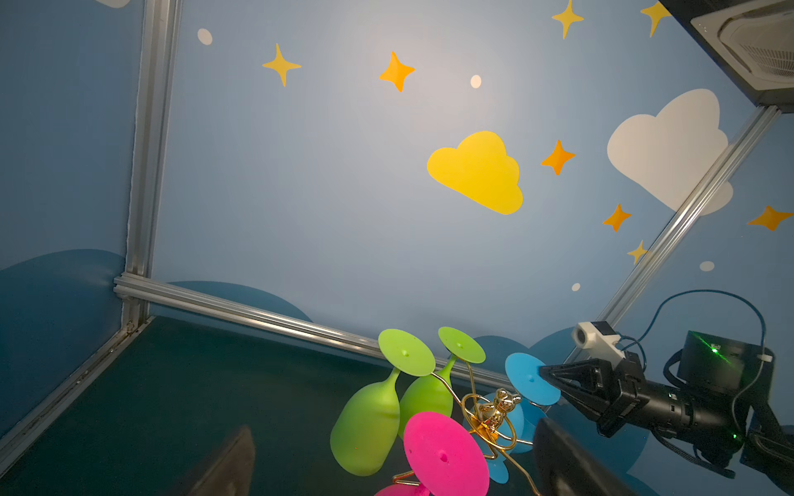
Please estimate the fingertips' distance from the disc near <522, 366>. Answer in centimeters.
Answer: 35.9 centimeters
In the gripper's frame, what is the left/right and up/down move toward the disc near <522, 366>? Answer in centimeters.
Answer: 18.9 centimeters right, then 19.5 centimeters down
